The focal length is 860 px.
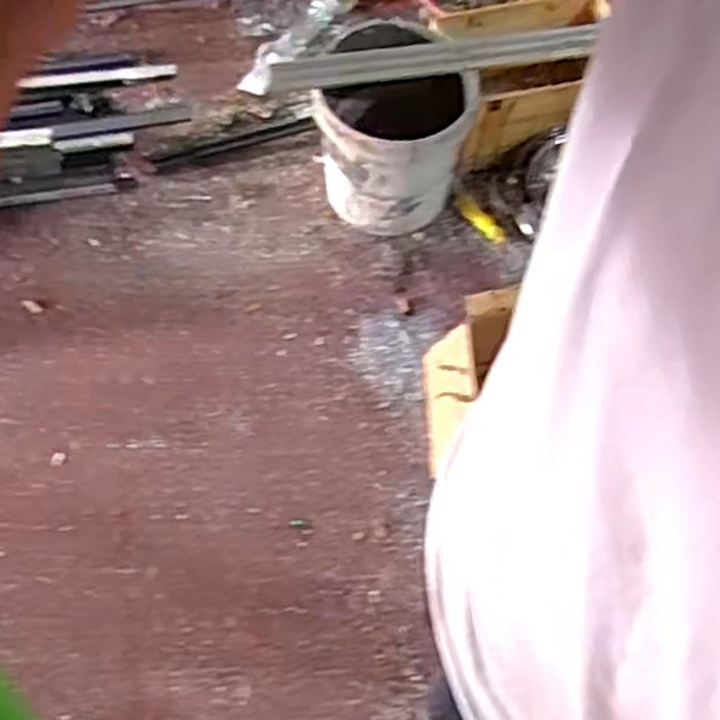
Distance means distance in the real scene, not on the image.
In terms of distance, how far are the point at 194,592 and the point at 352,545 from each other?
271 mm

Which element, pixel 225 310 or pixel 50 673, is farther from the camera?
pixel 225 310

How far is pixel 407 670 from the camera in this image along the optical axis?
1.383 meters

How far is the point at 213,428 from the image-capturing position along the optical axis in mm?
1553

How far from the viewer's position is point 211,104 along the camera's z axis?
188.9 centimetres

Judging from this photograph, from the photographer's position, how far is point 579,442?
0.338 m

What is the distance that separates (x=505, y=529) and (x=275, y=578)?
103.4 cm

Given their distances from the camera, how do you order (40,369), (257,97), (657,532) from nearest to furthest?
(657,532), (40,369), (257,97)

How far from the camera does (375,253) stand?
1719 mm

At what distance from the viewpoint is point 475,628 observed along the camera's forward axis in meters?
0.499

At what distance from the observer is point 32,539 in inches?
56.89

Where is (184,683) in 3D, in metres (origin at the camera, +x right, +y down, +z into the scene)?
(-0.273, 0.501, 1.359)

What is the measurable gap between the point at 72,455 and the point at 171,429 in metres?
0.179

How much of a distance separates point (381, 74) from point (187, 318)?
58.0 centimetres

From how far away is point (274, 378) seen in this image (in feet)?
5.228

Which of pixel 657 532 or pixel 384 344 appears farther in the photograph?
pixel 384 344

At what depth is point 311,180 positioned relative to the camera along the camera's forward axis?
1.777 metres

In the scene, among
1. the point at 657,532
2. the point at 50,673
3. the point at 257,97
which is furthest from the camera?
the point at 257,97

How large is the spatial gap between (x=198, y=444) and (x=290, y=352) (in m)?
0.238

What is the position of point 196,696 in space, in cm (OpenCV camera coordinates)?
(-25.4, 51.7, 135.2)

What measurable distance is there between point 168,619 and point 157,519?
0.544 feet

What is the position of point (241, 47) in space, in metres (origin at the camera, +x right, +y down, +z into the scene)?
(-0.280, -0.738, 1.985)

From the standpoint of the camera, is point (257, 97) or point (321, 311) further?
point (257, 97)
